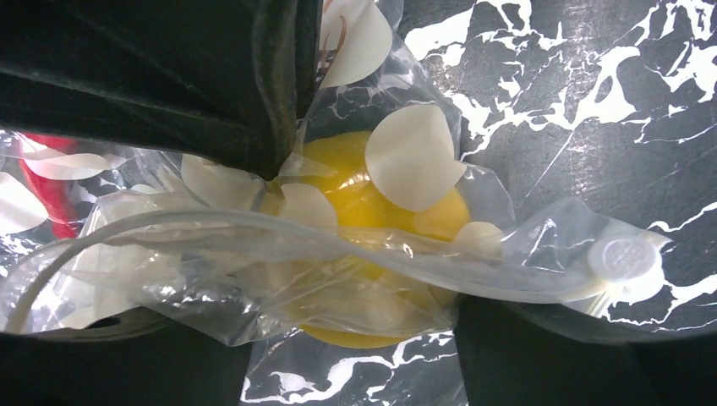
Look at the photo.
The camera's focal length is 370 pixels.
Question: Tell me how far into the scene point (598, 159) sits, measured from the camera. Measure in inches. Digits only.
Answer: 5.8

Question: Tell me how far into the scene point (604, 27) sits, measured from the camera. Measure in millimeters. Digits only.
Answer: 132

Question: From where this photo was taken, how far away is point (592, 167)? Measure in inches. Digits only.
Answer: 5.9

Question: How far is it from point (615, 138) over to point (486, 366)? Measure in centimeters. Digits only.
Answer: 10.8

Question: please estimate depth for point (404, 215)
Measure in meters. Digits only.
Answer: 0.102

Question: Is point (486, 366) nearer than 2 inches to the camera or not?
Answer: no

